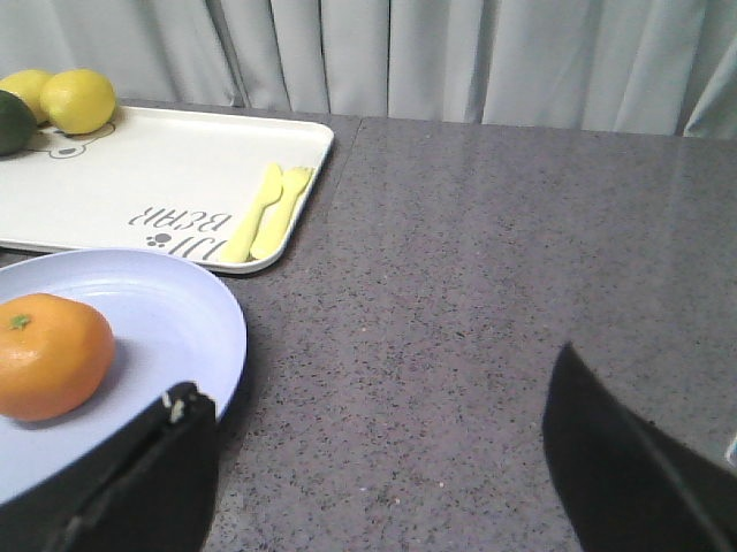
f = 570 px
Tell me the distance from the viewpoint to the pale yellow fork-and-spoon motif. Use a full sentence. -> From where the picture was taken, the pale yellow fork-and-spoon motif is about 50.2 centimeters away.
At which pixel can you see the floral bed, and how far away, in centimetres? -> I don't see a floral bed.
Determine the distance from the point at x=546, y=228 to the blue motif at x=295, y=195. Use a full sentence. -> There isn't a blue motif in this view.
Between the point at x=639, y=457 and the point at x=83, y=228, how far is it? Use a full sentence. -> The Euclidean distance from the point at x=83, y=228 to the point at x=639, y=457 measures 49.7 centimeters.
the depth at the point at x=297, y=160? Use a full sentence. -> The point at x=297, y=160 is at a depth of 58.3 centimeters.
